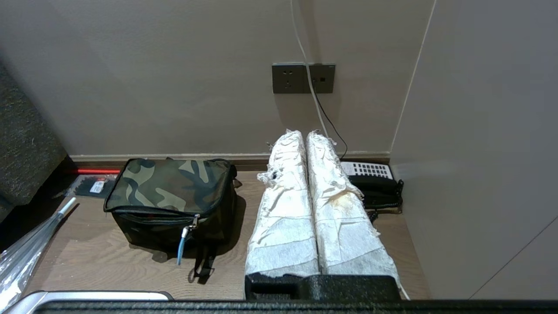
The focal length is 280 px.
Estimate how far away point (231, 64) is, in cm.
77.4
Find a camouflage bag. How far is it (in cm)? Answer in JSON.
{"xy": [168, 185], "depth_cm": 77.1}
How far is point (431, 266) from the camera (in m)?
0.71
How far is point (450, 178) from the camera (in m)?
0.62
